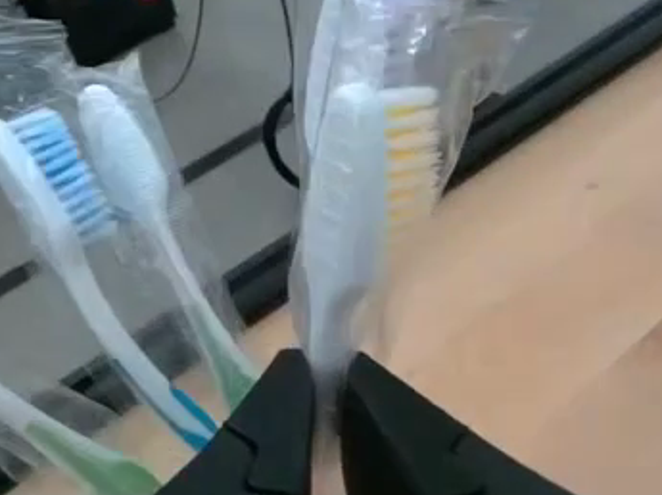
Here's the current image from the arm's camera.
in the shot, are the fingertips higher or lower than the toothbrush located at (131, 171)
Lower.
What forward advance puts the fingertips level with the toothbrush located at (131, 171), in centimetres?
3.7cm.
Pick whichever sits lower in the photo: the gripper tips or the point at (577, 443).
The point at (577, 443).
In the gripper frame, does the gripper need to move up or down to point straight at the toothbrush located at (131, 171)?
Up.
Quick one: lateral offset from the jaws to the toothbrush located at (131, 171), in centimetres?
Left by 3.9cm.
